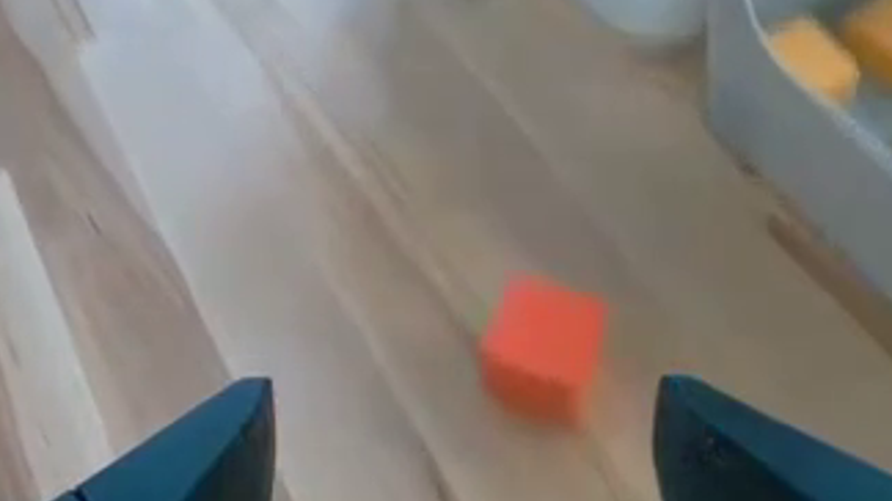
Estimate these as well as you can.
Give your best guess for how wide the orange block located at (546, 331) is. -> 0.033 m
